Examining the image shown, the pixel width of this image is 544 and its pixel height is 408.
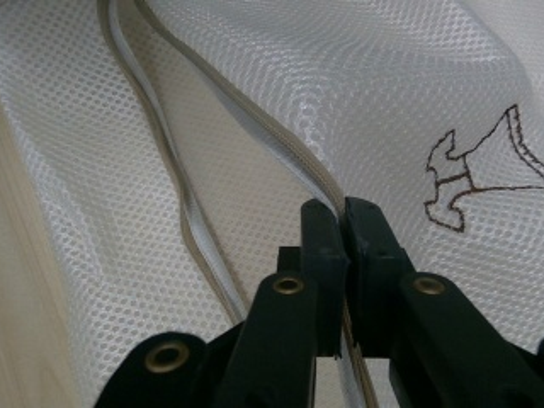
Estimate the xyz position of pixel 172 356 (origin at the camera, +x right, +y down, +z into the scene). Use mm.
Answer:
(-16, 24, 61)

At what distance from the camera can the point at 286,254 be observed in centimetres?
9.3

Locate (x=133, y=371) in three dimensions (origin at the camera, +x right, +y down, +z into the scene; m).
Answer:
(-0.021, 0.025, 0.057)

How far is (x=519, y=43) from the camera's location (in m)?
0.196

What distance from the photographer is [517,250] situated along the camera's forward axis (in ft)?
0.509

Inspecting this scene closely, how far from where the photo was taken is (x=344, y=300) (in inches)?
3.12

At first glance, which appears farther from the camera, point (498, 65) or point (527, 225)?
point (498, 65)

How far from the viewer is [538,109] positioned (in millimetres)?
182

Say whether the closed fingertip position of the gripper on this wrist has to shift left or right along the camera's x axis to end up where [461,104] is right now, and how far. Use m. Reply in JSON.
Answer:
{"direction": "right", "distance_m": 0.073}

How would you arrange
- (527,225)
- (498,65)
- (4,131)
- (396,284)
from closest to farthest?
(396,284)
(527,225)
(498,65)
(4,131)

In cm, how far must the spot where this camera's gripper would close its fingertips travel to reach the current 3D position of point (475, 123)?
11.2

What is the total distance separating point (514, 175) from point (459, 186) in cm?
2.9

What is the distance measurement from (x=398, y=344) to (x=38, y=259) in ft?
0.600

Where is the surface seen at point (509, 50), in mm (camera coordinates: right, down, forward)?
(131, -85, 192)

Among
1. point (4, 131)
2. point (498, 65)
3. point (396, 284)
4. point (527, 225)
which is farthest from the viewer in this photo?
point (4, 131)

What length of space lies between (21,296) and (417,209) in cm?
19.2

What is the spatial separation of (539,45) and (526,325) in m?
0.156

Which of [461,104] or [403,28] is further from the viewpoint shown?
[403,28]

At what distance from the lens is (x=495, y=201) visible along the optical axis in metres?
0.163

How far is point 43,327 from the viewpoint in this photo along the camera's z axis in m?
0.182

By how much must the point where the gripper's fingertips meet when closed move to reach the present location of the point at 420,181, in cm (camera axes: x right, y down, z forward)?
(5.0, -1.9, 5.4)

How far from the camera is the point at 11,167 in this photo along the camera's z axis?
20.5 cm

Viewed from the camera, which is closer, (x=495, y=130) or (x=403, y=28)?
(x=495, y=130)

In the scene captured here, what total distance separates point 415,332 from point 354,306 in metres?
0.020

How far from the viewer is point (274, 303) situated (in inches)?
2.64

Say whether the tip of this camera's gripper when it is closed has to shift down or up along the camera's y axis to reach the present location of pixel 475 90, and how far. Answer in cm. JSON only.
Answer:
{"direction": "up", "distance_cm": 6.4}

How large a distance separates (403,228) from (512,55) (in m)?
0.120
